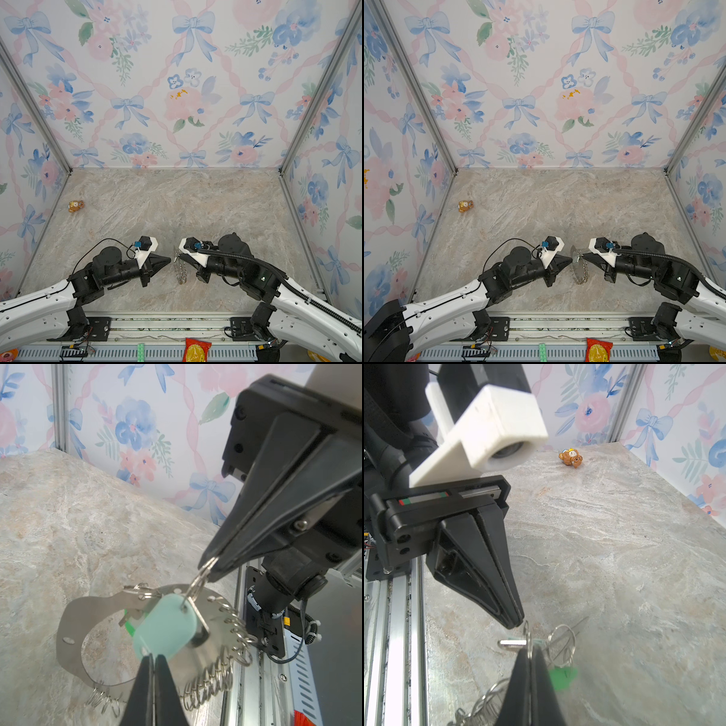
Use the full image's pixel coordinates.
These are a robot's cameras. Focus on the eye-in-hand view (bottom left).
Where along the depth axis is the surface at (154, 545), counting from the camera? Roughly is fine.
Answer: 46 cm
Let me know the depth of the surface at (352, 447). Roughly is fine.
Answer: 10 cm
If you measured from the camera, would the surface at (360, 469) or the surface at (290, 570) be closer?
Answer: The surface at (360, 469)
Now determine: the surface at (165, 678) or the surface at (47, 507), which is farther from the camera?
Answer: The surface at (47, 507)
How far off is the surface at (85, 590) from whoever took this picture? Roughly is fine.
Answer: 32 cm
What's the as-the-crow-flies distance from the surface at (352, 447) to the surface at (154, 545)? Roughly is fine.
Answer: 39 cm
